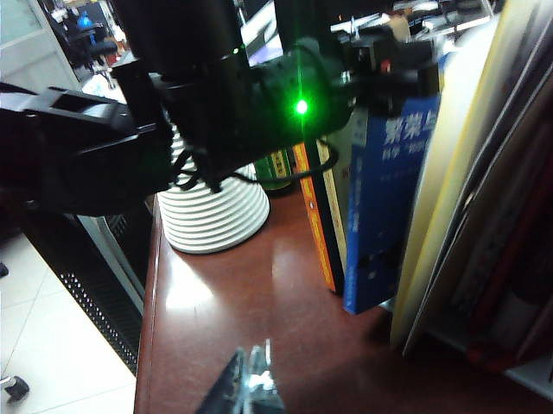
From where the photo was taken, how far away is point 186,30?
18.4cm

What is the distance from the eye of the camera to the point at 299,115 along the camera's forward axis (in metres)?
0.238

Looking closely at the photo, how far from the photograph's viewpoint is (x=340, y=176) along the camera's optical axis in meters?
0.346

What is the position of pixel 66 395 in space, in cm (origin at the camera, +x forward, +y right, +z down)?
(130.2, -71.3, 62.9)

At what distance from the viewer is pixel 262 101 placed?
0.226 m

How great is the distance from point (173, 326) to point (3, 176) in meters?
0.312

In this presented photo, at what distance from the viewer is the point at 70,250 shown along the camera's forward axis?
0.555 metres

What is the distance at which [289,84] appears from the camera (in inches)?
9.11

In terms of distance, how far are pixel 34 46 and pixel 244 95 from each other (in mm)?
2164

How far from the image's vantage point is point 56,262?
1.868ft

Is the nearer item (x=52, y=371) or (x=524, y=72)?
(x=524, y=72)

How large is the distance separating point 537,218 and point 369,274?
5.74 inches

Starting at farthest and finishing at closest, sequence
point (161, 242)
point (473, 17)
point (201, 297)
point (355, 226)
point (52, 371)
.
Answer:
point (52, 371)
point (473, 17)
point (161, 242)
point (201, 297)
point (355, 226)

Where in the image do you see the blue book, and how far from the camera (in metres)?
(393,191), 0.315 metres

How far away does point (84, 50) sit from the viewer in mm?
3899

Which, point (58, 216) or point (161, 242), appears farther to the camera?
point (161, 242)

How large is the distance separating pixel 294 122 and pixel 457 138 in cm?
9.3

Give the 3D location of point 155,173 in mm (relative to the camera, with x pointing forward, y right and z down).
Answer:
(221, -71, -18)
